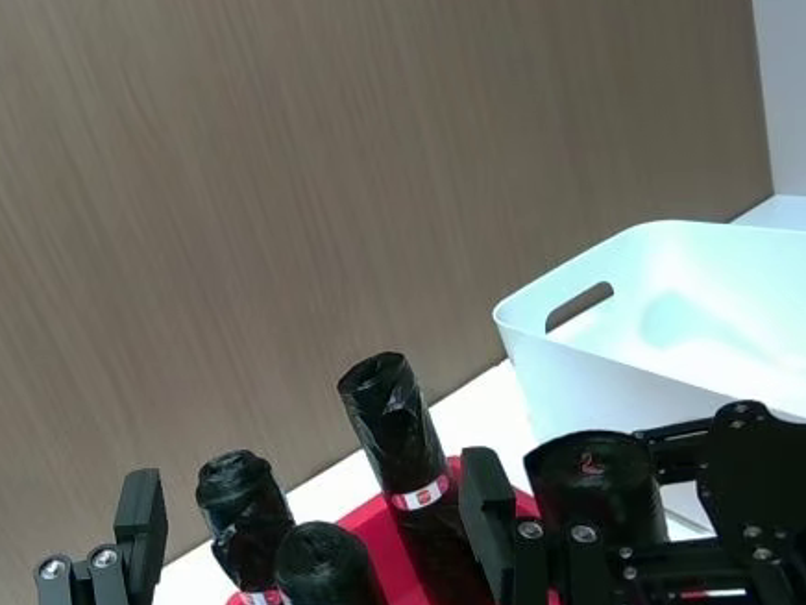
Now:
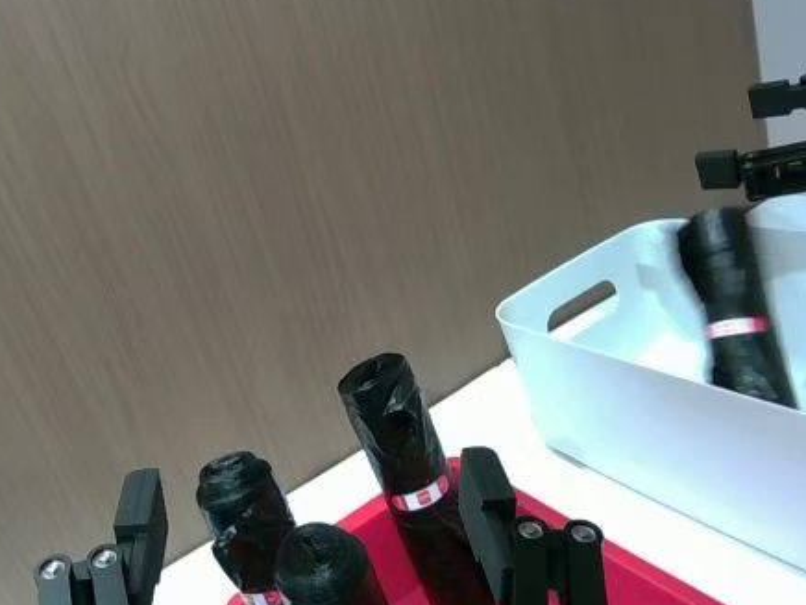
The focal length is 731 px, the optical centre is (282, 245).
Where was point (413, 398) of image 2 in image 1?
[412, 397]
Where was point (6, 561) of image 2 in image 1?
[5, 560]
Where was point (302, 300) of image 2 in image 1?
[301, 300]
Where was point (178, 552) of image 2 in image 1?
[178, 551]
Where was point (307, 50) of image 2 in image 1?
[307, 50]
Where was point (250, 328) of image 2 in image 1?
[249, 328]
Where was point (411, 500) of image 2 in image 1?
[410, 499]
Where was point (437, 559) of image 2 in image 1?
[436, 559]
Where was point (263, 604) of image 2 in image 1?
[263, 603]
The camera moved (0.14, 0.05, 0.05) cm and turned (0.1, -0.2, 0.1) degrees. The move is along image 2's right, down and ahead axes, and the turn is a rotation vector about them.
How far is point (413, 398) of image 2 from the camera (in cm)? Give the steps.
In image 1: (412, 397)
Lens distortion: small
Corrected for the turn = (412, 397) rotated by (-0.1, 0.2, -0.1) degrees = (415, 398)
Parallax in x = 415 - 413 = 2 px, too small to triangulate
Estimated depth ≈ 40.1 cm
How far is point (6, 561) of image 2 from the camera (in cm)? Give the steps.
In image 1: (5, 560)
Lens distortion: small
Corrected for the turn = (5, 560) rotated by (-0.1, 0.2, -0.1) degrees = (8, 562)
Parallax in x = 8 - 6 = 2 px, too small to triangulate
Estimated depth ≈ 51.8 cm
